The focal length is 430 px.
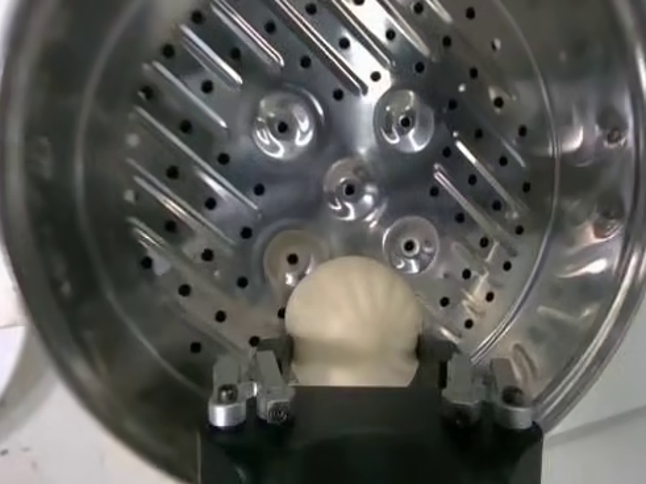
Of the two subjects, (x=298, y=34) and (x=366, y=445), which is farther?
(x=298, y=34)

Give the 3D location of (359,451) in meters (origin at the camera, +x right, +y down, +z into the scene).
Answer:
(0.011, 0.062, 0.127)

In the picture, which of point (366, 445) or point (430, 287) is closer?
point (366, 445)

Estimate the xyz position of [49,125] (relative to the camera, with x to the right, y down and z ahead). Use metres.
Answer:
(-0.107, -0.046, 0.171)

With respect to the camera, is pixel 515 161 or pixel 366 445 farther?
pixel 515 161

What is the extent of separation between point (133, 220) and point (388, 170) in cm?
14.3

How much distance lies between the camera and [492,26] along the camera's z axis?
0.847ft

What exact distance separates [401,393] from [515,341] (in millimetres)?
138

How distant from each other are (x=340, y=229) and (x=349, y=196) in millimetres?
20

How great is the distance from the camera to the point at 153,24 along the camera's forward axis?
211mm

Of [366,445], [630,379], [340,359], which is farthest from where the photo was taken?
[630,379]

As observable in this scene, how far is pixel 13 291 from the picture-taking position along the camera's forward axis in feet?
0.571

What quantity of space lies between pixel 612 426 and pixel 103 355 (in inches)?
22.07

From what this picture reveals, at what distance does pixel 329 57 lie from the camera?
23.8cm

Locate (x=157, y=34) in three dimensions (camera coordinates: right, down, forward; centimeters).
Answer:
(-8.2, -10.2, 21.4)

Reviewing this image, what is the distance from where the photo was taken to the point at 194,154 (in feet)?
0.755

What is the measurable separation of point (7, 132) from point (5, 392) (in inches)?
11.97

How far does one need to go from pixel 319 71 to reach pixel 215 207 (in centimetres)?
9.4

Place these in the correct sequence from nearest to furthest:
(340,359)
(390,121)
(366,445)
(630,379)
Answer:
(366,445), (340,359), (390,121), (630,379)

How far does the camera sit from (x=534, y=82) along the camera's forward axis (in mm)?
265

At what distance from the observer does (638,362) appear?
506 millimetres

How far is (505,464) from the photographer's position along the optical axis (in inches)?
4.87

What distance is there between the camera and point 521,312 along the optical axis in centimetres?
27.6
